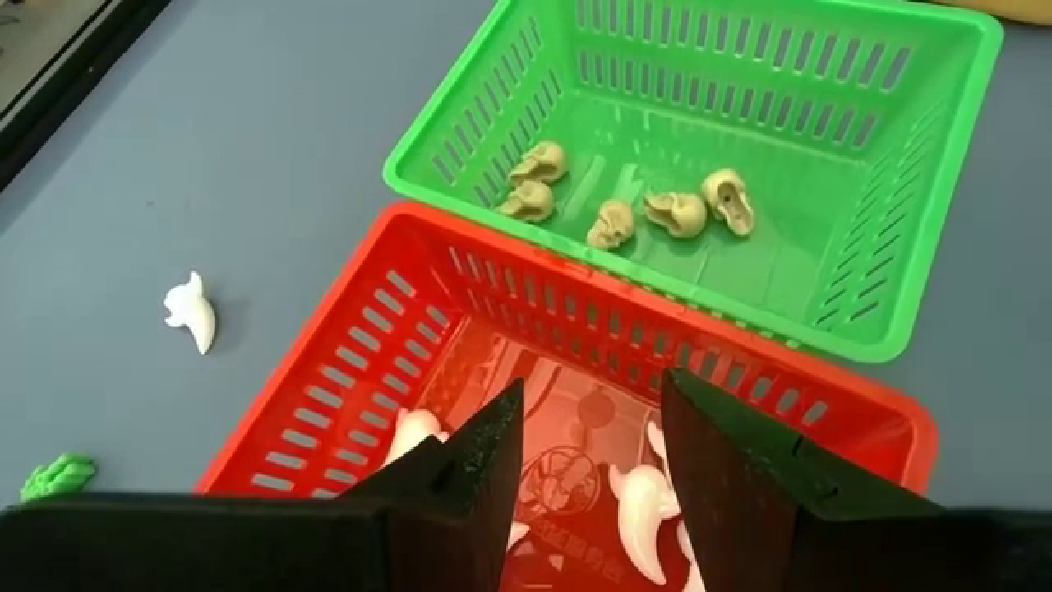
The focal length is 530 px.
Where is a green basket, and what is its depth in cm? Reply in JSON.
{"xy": [812, 92], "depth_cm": 19.1}
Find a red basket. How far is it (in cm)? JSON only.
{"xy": [457, 311], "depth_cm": 20.5}
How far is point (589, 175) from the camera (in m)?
0.227
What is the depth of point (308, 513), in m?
0.035
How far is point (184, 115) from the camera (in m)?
0.304
